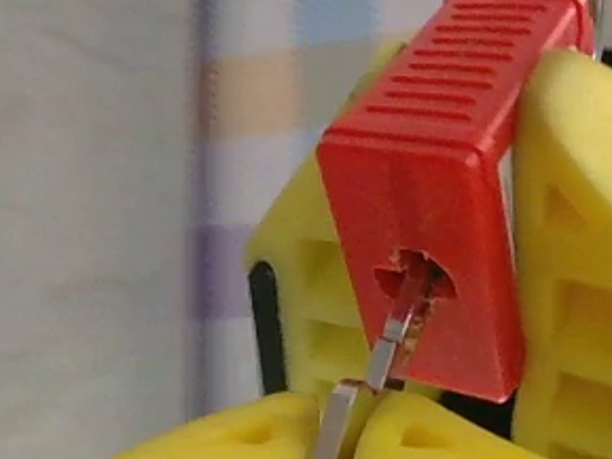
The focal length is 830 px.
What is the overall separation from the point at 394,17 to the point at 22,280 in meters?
0.455

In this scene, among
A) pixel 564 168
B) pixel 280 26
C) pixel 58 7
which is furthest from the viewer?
pixel 280 26

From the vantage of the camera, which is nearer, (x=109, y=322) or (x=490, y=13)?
(x=490, y=13)

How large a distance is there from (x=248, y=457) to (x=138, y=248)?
1.898ft

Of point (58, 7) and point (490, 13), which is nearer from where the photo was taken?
point (490, 13)

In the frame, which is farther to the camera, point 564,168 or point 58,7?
point 58,7

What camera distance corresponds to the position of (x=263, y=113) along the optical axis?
82.7 cm

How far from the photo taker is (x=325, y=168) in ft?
0.358

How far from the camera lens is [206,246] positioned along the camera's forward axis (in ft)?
2.688

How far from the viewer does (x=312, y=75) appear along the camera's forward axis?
2.683ft

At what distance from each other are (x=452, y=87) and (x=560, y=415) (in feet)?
0.163

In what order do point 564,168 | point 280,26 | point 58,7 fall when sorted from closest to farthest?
point 564,168 < point 58,7 < point 280,26

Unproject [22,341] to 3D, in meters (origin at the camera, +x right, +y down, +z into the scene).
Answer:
(-0.166, 0.064, 0.504)

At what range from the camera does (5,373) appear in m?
0.488

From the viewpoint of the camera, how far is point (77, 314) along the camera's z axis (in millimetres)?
559

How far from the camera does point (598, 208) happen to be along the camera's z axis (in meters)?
0.104

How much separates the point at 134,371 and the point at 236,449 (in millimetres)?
563

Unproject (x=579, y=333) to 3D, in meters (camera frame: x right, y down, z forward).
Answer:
(0.037, 0.014, 0.115)

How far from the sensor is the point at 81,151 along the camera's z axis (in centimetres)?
57.6

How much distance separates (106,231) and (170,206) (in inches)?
4.15

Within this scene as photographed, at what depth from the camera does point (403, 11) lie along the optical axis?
2.612 feet

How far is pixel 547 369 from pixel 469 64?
0.044 m

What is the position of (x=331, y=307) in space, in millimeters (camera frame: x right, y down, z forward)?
(4, 12, 138)
